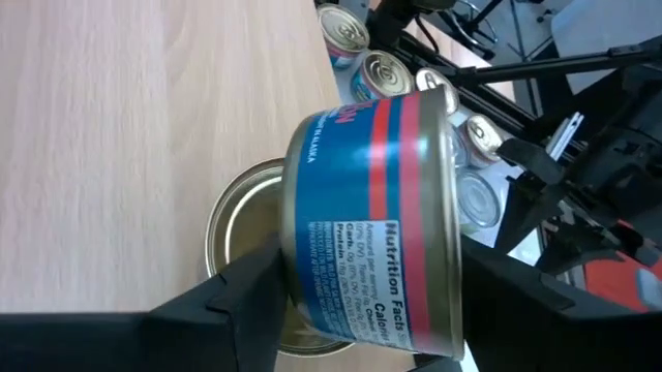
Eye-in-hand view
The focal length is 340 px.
the blue tin len: 6.6 cm
